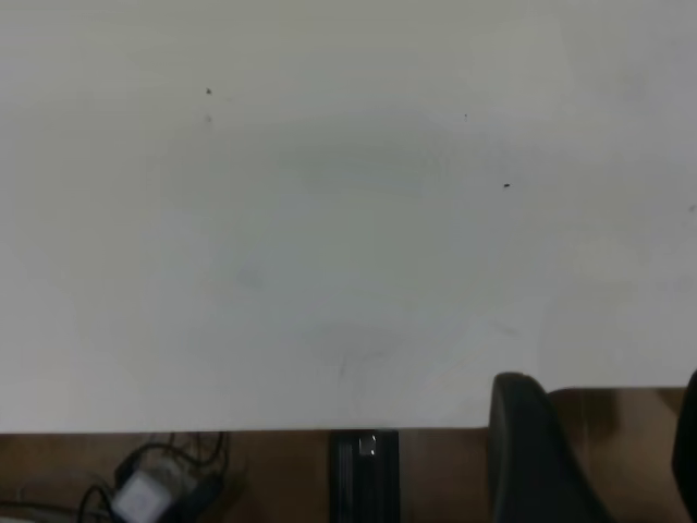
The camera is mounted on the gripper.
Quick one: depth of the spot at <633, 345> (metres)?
0.430
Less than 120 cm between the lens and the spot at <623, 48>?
Yes
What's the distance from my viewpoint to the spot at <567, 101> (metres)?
0.463
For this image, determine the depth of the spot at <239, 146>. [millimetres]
456
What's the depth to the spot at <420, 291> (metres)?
0.435
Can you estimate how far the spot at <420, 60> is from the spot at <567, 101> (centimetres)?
10.5
